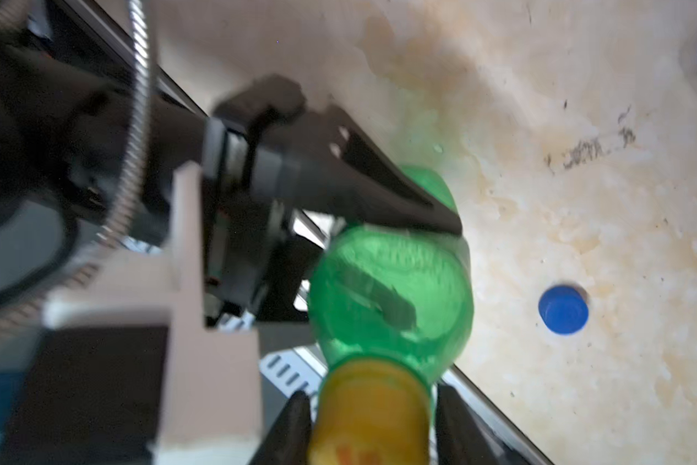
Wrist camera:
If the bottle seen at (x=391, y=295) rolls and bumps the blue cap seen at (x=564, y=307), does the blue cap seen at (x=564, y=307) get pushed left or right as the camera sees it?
right

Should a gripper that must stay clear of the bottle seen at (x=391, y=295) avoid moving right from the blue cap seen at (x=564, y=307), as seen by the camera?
no

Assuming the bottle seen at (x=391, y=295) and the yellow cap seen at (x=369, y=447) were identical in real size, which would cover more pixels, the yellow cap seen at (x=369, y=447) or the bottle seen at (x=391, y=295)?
the yellow cap

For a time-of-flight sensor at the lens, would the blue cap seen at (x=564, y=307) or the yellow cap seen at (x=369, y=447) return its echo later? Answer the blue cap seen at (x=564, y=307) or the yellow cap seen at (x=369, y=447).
the blue cap

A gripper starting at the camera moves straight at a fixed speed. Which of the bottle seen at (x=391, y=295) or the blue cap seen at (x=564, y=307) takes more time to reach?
the blue cap

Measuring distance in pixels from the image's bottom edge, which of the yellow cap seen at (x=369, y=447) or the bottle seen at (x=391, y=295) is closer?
the yellow cap

